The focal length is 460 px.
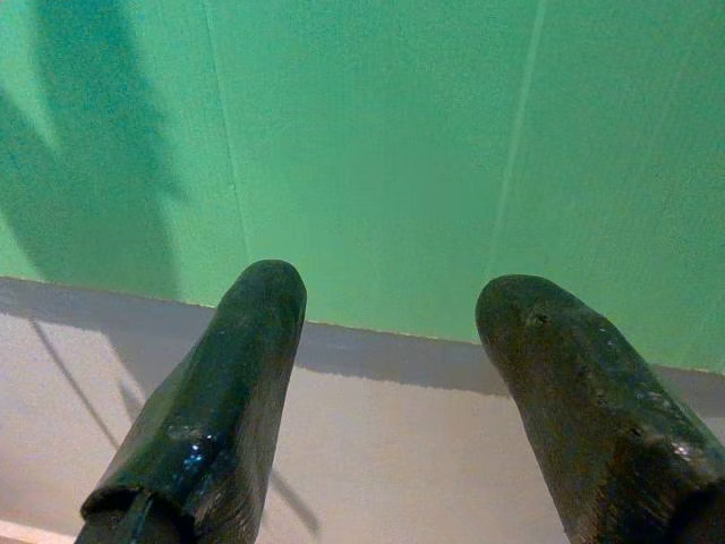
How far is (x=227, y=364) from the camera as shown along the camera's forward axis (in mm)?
63

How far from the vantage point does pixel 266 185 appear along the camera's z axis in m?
0.209

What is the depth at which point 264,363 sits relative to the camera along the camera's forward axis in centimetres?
6.8

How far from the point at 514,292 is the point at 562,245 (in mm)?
127

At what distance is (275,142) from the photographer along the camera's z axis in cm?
19.6

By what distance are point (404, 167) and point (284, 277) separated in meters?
0.113

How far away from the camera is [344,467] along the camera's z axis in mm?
371

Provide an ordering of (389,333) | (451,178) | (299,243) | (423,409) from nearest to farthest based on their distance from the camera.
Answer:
1. (451,178)
2. (299,243)
3. (389,333)
4. (423,409)

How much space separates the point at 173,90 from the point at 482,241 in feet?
0.482

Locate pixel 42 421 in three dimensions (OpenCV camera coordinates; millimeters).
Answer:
(-300, 145, 429)

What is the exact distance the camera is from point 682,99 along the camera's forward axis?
0.159 meters

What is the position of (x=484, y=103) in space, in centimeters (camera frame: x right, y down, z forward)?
(4.5, -6.1, 17.2)

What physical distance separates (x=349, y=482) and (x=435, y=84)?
0.330 m

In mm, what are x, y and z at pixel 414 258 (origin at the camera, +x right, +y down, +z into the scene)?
(24, -4, 216)

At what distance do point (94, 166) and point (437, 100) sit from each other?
167 millimetres

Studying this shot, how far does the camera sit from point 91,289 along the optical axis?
278mm

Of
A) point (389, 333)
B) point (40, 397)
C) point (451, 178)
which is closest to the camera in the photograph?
point (451, 178)

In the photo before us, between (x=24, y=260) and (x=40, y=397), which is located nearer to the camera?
(x=24, y=260)

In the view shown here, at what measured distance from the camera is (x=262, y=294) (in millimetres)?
82

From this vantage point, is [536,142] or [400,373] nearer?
[536,142]

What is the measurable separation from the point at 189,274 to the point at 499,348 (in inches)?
7.93

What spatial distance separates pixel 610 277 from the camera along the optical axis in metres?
0.203

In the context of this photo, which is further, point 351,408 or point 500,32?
point 351,408
